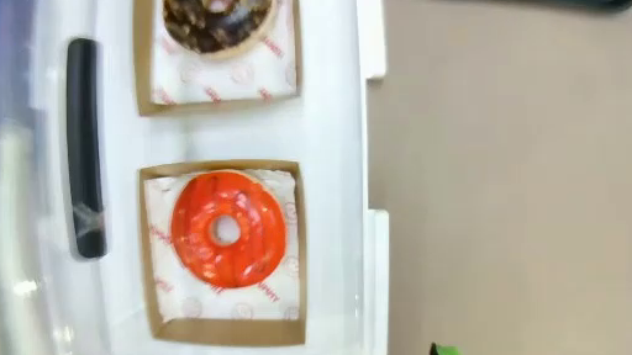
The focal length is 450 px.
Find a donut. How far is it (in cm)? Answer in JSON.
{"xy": [216, 197], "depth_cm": 32.7}
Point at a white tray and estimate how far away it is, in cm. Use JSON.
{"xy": [70, 312], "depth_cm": 39.9}
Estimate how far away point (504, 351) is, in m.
0.35
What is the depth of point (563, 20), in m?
0.29
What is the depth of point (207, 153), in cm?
36.2
